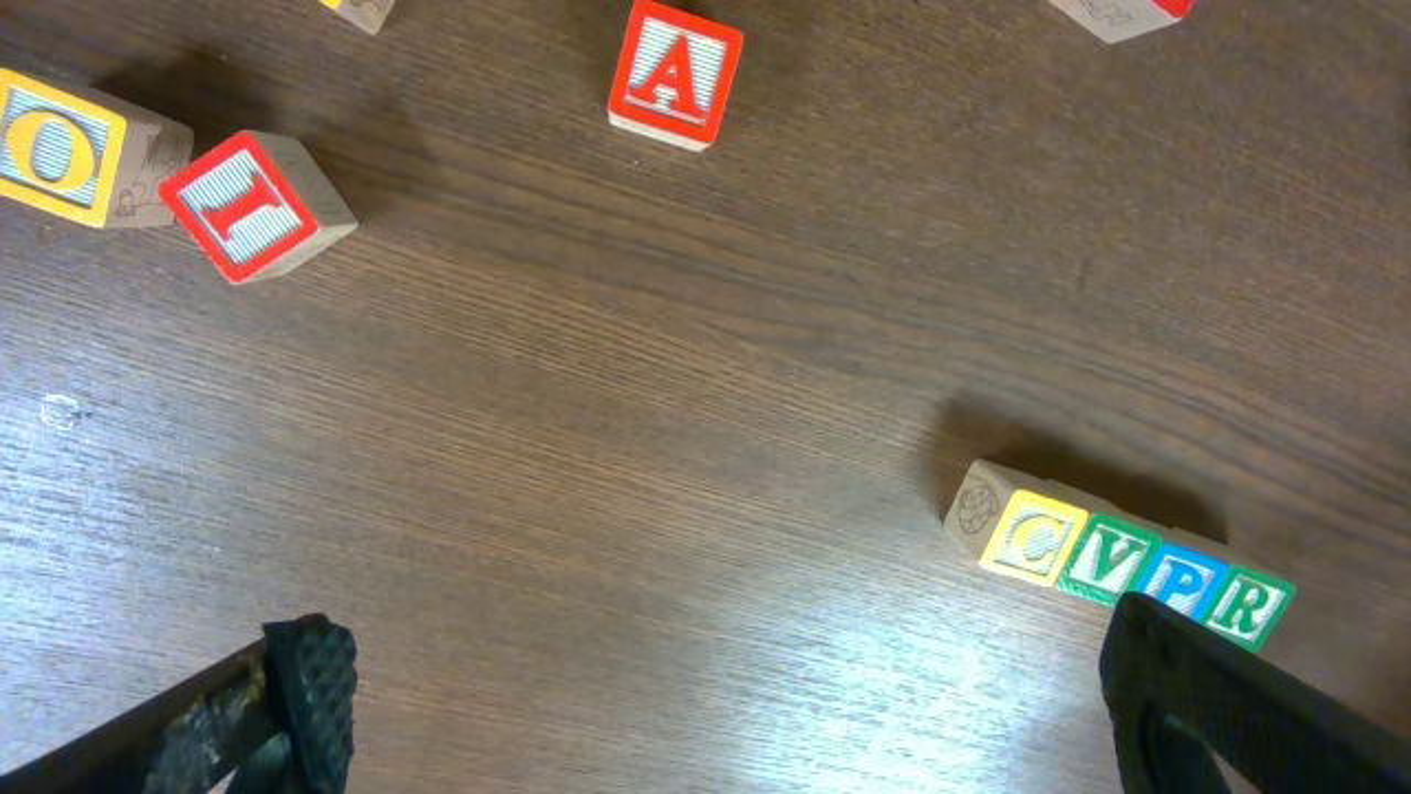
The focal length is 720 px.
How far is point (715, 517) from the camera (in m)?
0.258
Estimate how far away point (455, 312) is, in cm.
22.9
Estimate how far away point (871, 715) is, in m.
0.288
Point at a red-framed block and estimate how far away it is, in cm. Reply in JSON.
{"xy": [677, 62], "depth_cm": 18.9}
